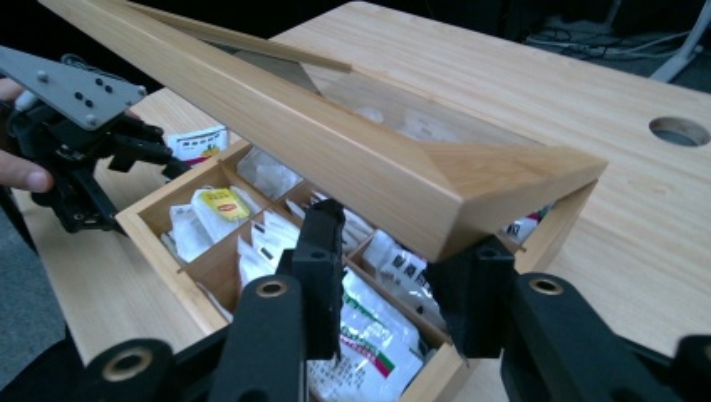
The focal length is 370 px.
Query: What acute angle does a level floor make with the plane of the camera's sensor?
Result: 42 degrees
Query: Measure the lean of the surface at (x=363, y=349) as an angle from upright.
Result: 59 degrees
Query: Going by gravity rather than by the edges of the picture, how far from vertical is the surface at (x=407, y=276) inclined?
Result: 63 degrees
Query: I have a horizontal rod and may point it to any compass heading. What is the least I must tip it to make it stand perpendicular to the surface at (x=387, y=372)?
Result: 59 degrees
